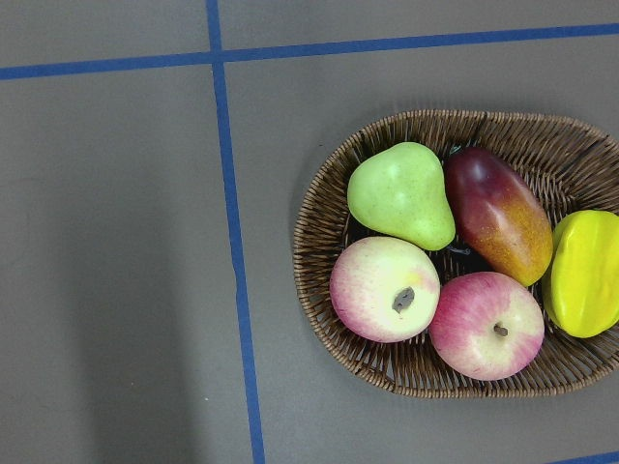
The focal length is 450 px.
Suppose the wrist-camera picture is spun 180 degrees. Of the green pear or the apple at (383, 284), which ends up closer to the image's top? the apple
Which horizontal direction in the image must a gripper holding the apple go to deliver it to the red mango, left or right? right
Suppose a light puff of air blows the green pear slightly toward the camera's left. Do the green pear and the red mango end up further apart or closer together? further apart
Gust hitting the wicker basket at (564, 157) on its outward-facing side: would it move right or left in the photo? left
Would pulling the wicker basket at (564, 157) to the right bring it closer to the centre of the photo? no
